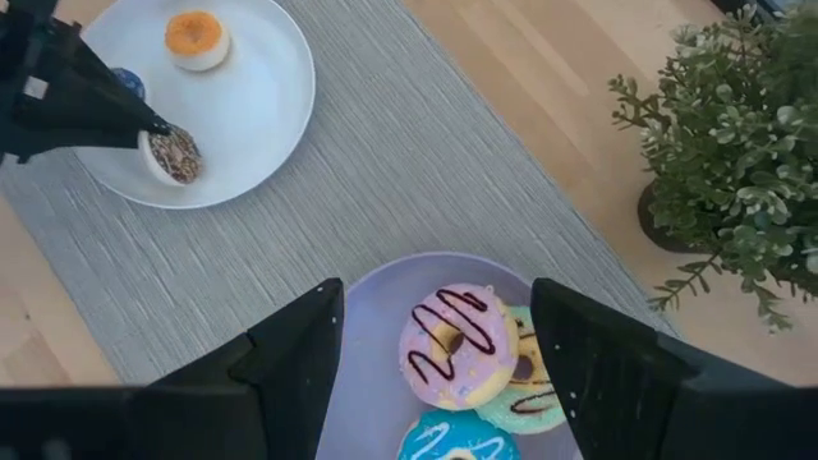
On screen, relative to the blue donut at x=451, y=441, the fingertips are higher.
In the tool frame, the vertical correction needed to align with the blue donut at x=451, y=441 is 170mm down.
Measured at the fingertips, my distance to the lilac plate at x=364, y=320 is 216mm.
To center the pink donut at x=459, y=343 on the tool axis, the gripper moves 22mm right and 106mm down.
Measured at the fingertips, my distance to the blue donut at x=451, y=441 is 204mm.
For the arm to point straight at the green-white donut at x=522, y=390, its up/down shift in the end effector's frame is 130mm down.
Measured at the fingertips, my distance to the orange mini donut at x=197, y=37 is 339mm.
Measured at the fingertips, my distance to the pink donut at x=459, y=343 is 171mm.
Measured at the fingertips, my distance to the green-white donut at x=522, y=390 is 183mm.
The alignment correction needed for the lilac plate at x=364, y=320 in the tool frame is 44mm left and 117mm down.
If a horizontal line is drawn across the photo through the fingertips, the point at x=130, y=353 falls below it.
